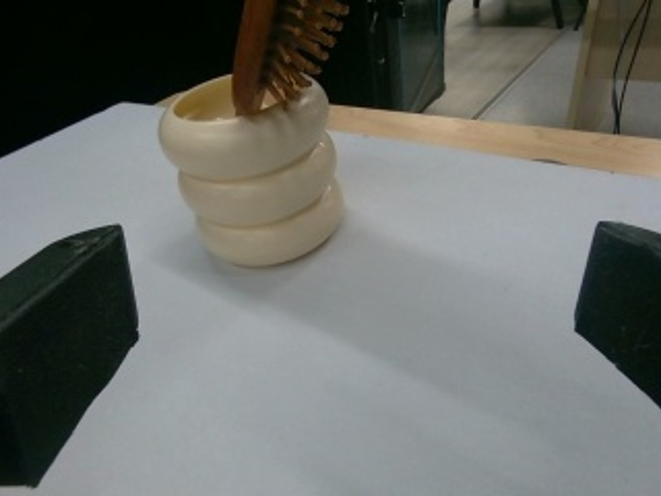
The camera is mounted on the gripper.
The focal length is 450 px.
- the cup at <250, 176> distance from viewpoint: 25.1 cm
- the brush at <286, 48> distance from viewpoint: 21.0 cm
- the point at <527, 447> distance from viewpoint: 17.8 cm
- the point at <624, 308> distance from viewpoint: 8.1 cm
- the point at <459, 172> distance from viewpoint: 34.8 cm
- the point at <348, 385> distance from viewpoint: 21.4 cm
